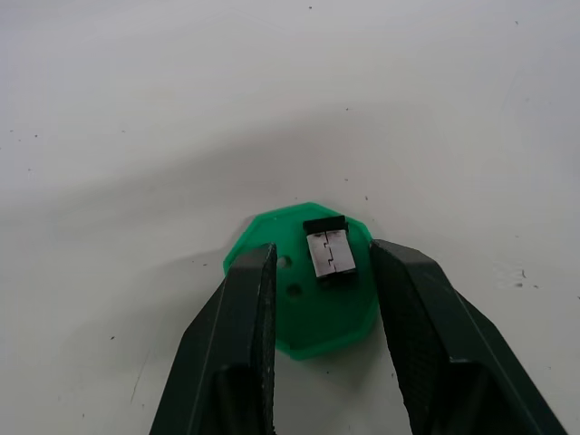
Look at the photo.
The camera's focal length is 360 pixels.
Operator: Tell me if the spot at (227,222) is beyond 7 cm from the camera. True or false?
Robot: true
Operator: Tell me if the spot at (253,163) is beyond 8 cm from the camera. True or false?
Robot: true
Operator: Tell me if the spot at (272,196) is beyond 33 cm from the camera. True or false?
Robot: false
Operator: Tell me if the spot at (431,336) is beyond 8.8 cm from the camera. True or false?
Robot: false
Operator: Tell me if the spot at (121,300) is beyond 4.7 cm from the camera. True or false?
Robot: true
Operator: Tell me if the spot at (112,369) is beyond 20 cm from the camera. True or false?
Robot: false
